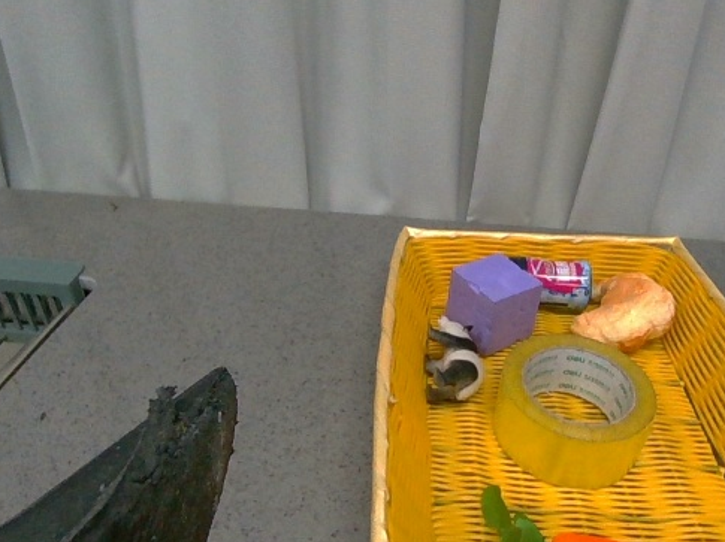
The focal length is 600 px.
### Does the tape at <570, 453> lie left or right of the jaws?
right

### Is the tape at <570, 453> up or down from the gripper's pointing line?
down

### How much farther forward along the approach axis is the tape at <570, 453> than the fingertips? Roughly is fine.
21 cm

